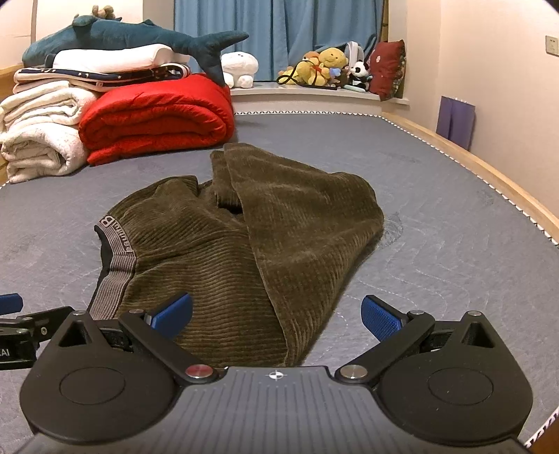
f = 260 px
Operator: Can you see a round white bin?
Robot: no
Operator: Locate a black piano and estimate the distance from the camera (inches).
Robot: I'd need a view that shows the black piano, and this one doesn't.
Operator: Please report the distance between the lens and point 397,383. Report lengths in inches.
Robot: 2.0 inches
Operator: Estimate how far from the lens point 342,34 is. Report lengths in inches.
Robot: 63.7 inches
